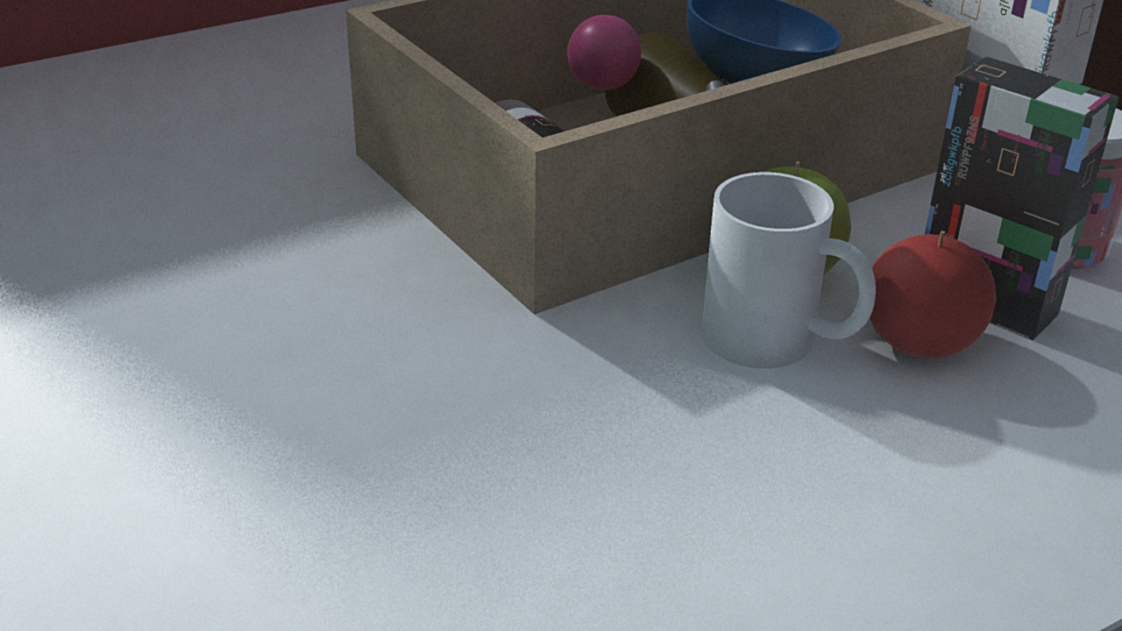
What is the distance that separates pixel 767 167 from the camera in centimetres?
95.4

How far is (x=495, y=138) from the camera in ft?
2.842

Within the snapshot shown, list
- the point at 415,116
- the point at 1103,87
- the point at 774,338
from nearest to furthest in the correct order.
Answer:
the point at 774,338 → the point at 415,116 → the point at 1103,87

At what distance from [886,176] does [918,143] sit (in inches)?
1.39

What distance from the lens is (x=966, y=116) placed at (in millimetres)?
844

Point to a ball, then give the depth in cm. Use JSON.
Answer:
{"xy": [604, 52], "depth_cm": 101.8}

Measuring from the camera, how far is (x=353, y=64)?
102.2cm

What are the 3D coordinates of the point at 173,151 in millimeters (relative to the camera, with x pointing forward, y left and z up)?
(1072, 304, 129)

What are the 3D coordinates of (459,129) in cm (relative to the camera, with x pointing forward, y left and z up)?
(90.5, 6.7, 12.4)

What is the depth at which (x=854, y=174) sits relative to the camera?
1012 mm

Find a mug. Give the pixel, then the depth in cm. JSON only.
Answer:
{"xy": [774, 271], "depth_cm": 81.1}

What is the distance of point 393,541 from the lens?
0.720m

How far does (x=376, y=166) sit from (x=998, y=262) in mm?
462

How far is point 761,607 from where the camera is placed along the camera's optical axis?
2.252 ft

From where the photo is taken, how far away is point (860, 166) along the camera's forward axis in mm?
1012

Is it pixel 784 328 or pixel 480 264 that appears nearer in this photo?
pixel 784 328

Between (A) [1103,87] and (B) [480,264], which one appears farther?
(A) [1103,87]

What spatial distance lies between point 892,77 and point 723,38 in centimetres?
12.6

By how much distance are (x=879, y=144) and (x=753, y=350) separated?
0.252 m
